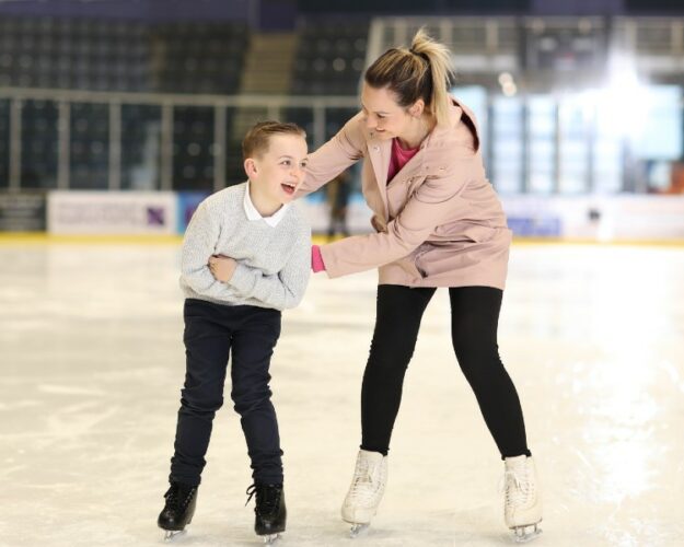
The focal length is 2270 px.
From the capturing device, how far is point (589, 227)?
34.7 metres

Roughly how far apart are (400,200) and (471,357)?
41cm

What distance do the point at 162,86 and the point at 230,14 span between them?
11.3 feet

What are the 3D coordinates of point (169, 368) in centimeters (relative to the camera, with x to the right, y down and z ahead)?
(-78, 42, 1020)

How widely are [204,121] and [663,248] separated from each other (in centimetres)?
867

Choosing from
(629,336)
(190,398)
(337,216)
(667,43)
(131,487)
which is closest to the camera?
(190,398)

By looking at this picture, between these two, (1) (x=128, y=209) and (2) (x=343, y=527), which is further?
(1) (x=128, y=209)

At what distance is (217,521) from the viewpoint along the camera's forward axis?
5.49 meters

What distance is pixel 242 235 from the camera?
16.3 feet

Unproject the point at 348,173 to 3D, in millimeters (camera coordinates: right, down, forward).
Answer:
(100, -1529, 34714)

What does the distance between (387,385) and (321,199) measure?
29.4 m

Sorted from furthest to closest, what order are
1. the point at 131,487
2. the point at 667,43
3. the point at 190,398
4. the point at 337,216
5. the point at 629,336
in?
the point at 667,43 > the point at 337,216 > the point at 629,336 > the point at 131,487 > the point at 190,398

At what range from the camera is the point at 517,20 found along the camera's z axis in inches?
1563

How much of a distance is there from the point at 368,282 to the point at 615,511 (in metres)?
14.4

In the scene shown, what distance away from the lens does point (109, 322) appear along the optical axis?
1353cm

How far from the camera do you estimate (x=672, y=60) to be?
38357 millimetres

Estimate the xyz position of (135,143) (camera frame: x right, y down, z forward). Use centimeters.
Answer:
(-326, -204, 3585)

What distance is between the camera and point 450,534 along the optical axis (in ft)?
17.5

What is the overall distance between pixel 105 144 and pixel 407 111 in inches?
1217

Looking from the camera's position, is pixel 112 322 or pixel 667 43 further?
pixel 667 43

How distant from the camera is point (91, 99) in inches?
1404

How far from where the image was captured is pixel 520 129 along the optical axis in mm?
35786

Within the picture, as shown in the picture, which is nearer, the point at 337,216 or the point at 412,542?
the point at 412,542
